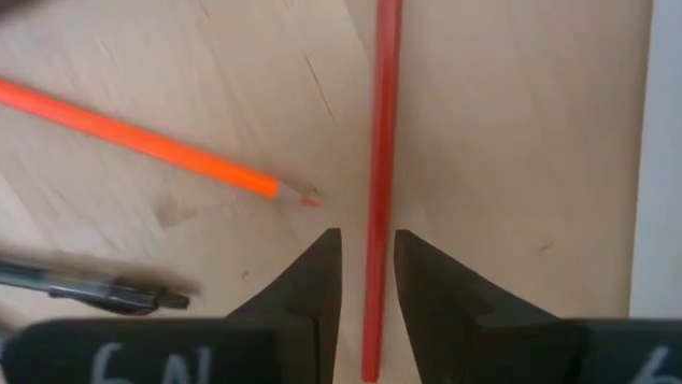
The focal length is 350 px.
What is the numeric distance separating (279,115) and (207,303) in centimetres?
8.1

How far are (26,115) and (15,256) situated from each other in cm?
5.8

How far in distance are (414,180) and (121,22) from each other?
112 mm

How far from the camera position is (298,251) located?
0.434 ft

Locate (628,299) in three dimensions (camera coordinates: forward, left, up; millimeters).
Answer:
(131, -109, -41)

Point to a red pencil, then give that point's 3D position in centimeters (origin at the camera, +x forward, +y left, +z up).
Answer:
[381,159], at (12.1, -1.4, 1.1)

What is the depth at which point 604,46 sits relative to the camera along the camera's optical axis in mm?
109

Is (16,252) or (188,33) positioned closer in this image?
(188,33)

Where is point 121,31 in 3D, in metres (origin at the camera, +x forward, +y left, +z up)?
(0.114, 0.073, 0.053)

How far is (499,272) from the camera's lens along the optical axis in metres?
0.13

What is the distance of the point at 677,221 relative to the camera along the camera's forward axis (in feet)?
0.40

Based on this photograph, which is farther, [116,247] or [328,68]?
[116,247]

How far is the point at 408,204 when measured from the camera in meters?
0.13

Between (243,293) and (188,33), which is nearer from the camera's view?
(188,33)

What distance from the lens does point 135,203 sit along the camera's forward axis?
130mm

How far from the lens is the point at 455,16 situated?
10.9 centimetres

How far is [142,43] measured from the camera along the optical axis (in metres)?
0.12

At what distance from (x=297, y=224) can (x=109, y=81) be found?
0.08m
